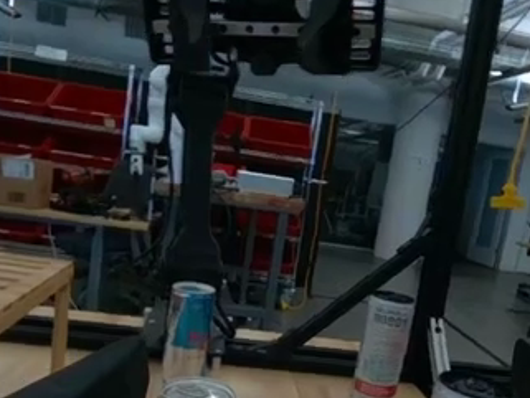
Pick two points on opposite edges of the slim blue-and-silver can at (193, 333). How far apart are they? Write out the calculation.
True size ≈ 5.1 cm
Endpoints: (167, 330), (210, 336)
Size in pixels = √((210 - 167)² + (336 - 330)²) = 43 px
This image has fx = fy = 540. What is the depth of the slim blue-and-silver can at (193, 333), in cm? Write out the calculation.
Depth = focal length · true size / size in pixels = 540 · 5.1 / 43 = 64.0 cm
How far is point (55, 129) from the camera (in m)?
4.062
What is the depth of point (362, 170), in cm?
521.3
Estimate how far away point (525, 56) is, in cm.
450.0
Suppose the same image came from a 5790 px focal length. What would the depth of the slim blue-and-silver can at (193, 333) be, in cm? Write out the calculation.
Depth = focal length · true size / size in pixels = 5790 · 5.1 / 43 = 686.7 cm
